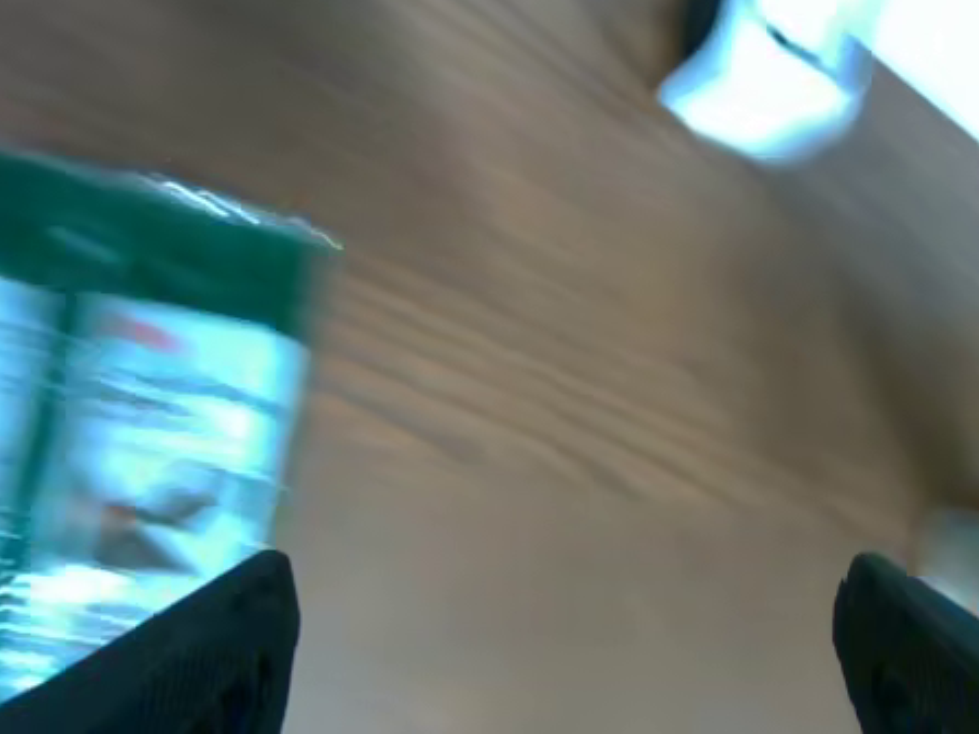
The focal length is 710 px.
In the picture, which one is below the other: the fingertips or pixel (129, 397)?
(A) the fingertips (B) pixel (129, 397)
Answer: A
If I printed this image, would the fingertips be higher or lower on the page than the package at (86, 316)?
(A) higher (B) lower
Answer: B
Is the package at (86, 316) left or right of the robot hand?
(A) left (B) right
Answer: A
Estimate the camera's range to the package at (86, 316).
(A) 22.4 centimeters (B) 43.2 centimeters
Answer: A
